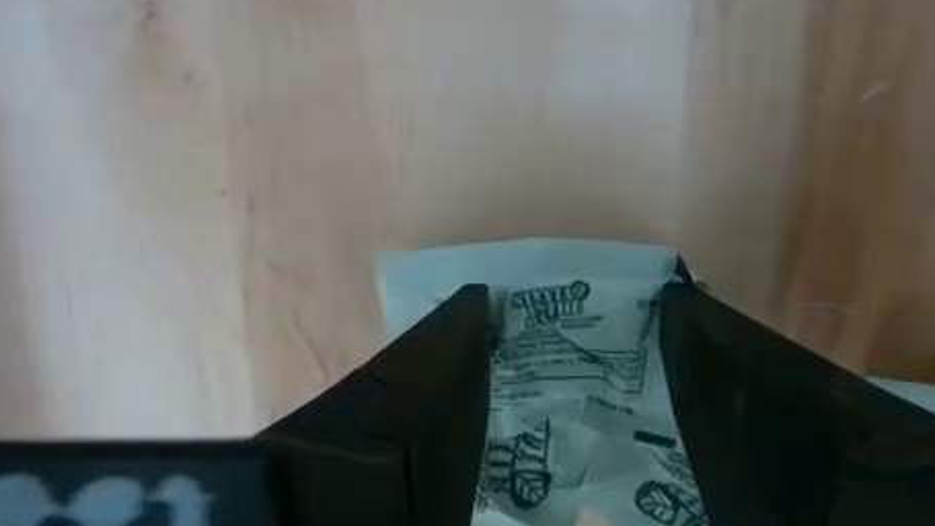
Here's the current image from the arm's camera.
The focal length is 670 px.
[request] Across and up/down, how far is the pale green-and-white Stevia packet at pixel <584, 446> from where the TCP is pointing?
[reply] Right 0.1 centimetres and down 2.3 centimetres
